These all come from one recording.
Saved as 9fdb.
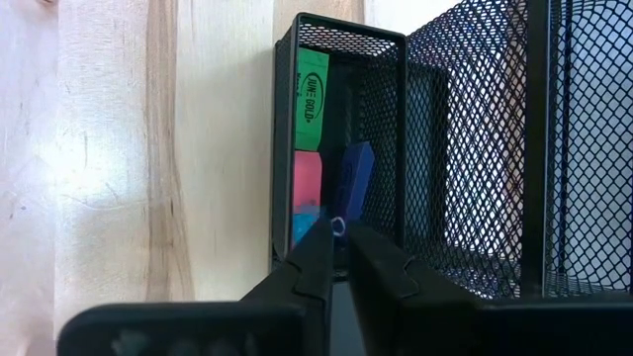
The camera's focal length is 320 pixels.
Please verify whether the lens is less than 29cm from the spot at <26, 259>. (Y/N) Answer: Y
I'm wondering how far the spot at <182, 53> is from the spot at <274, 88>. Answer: approx. 4.4cm
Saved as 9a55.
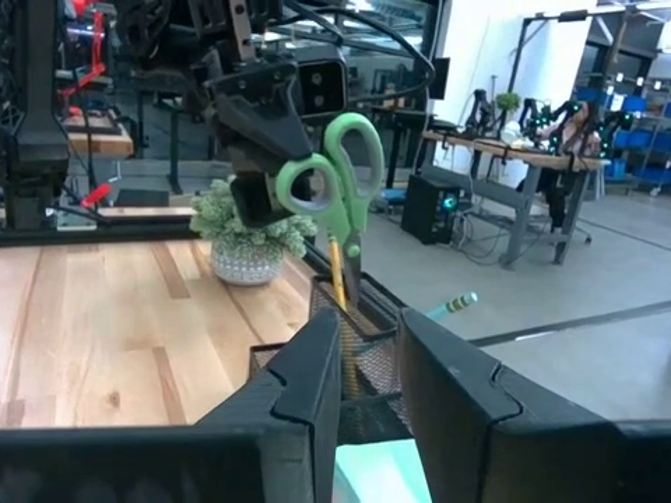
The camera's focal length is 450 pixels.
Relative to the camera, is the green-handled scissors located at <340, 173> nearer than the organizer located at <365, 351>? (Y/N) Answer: Y
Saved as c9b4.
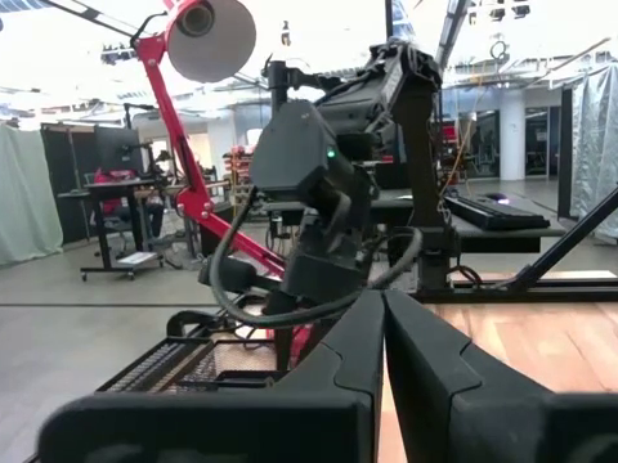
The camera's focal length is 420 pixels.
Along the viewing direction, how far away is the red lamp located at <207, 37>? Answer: approx. 57.9cm
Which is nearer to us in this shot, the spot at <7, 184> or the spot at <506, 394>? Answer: the spot at <506, 394>
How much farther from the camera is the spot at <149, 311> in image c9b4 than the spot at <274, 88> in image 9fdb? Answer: 250.5cm
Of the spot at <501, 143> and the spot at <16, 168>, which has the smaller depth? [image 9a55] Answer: the spot at <16, 168>
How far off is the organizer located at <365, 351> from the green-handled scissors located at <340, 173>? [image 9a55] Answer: approx. 13.2cm
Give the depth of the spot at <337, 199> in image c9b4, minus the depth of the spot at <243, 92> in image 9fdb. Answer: 15.4cm
